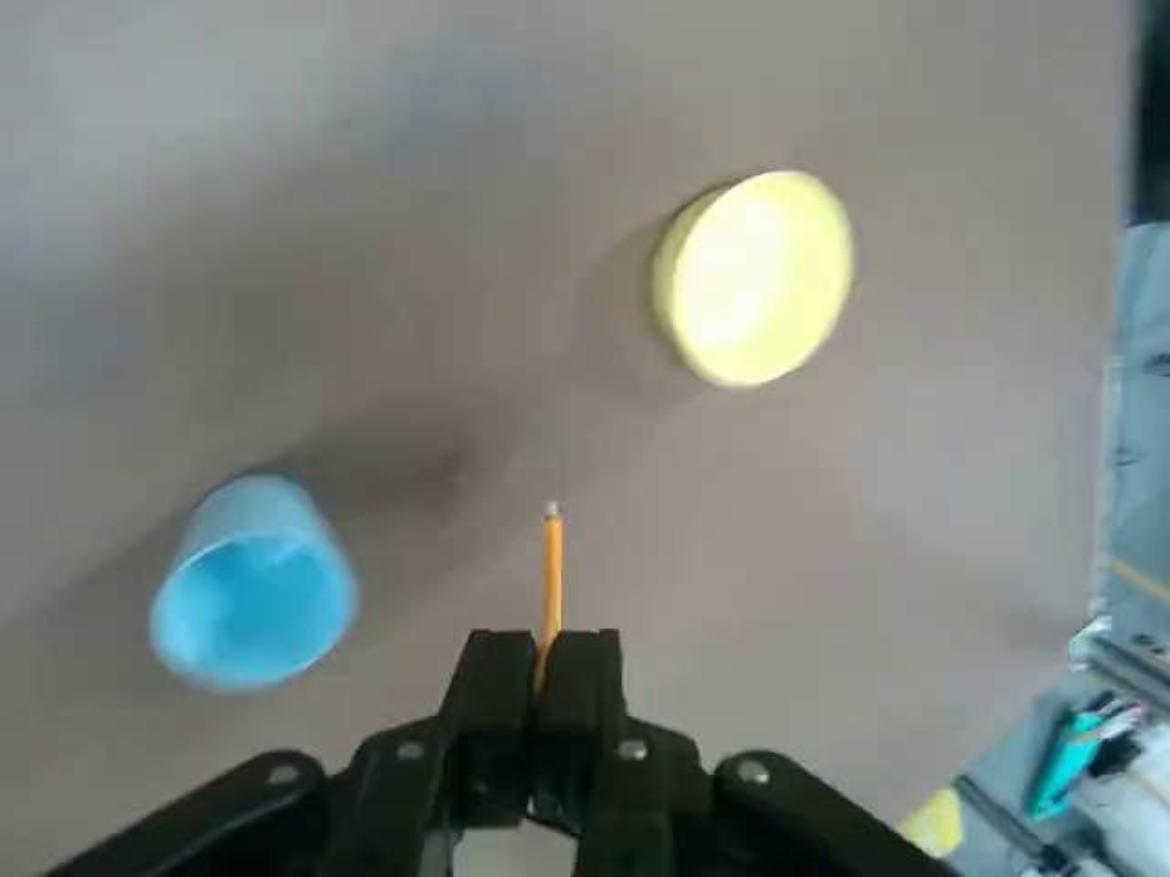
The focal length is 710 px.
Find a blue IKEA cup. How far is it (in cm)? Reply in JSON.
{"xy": [258, 598], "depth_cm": 35.8}
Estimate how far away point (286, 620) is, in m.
0.346
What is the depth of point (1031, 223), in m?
0.542
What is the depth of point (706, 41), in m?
0.380
